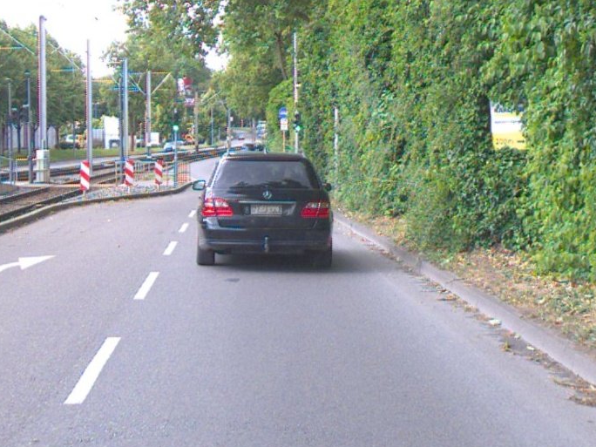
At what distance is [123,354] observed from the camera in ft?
35.0

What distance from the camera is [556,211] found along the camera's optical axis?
14.0m

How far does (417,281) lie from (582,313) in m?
5.19

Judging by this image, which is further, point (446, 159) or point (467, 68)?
point (446, 159)

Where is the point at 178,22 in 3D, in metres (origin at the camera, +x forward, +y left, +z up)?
(48.23, 4.13, 6.63)

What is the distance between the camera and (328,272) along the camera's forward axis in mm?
18160

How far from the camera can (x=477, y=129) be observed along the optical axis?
1757 cm

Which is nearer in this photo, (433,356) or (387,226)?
(433,356)

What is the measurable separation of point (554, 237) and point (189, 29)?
3558 cm

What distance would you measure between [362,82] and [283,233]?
33.9 feet

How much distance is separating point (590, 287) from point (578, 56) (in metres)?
2.23

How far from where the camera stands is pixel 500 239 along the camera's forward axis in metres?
17.6

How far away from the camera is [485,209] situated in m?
17.6

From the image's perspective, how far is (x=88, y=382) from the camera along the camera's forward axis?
9.32 metres

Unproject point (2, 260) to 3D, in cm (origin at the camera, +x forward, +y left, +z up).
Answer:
(1925, 405, -48)

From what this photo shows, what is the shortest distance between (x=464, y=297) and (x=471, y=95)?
11.3ft

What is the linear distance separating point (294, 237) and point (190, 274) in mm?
1416

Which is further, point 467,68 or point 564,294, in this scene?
point 467,68

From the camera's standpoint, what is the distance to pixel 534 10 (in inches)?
566

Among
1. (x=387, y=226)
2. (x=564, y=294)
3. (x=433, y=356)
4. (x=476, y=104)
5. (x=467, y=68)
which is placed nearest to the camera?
(x=433, y=356)

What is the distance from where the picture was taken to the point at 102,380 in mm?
9582

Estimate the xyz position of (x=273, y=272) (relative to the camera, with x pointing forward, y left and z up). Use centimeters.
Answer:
(1790, 32, -59)

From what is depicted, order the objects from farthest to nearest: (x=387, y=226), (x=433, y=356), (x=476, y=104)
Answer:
(x=387, y=226)
(x=476, y=104)
(x=433, y=356)
